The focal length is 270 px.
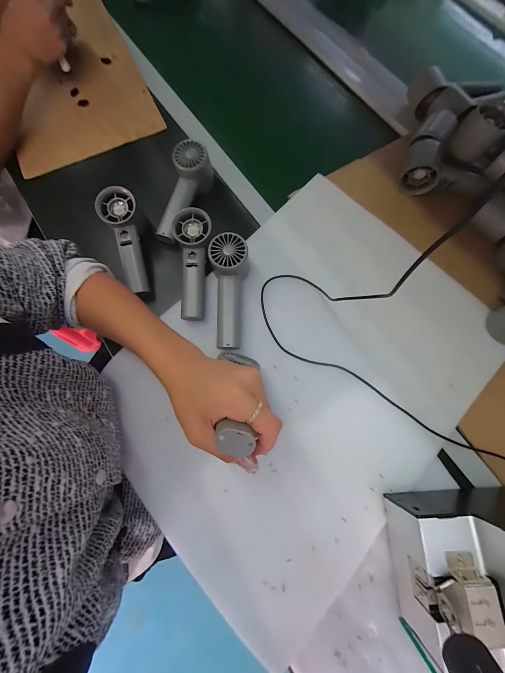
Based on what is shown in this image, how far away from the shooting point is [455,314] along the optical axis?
15.14 inches

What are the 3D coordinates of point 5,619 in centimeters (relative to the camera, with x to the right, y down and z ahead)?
(-16.2, 18.5, 17.7)

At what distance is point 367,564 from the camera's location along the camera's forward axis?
0.320 m

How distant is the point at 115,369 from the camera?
38.9 centimetres

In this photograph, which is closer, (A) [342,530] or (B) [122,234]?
(A) [342,530]

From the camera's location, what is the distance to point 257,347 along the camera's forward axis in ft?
1.245

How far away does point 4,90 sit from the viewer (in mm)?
503

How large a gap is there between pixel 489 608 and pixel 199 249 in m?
0.479

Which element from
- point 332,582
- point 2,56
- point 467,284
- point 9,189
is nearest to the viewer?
point 332,582

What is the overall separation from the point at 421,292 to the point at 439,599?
33.9cm

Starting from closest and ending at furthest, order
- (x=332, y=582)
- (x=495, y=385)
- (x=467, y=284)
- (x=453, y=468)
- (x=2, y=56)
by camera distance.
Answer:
(x=332, y=582) < (x=453, y=468) < (x=495, y=385) < (x=467, y=284) < (x=2, y=56)

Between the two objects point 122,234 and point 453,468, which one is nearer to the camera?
point 453,468

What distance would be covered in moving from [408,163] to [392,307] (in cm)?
24.3

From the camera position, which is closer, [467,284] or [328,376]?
[328,376]

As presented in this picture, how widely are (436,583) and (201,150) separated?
0.602m

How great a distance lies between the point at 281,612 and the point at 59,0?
3.308 ft

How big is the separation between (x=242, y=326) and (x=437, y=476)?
1.029 feet

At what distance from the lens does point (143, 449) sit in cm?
35.9

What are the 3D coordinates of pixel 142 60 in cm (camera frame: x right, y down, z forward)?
(-22.0, -55.4, 54.3)

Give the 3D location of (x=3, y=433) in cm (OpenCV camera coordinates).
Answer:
(-19.3, 7.6, 21.0)

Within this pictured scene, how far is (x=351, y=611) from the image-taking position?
310mm

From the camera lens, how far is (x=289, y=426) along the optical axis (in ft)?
1.183

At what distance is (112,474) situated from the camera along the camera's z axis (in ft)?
0.956
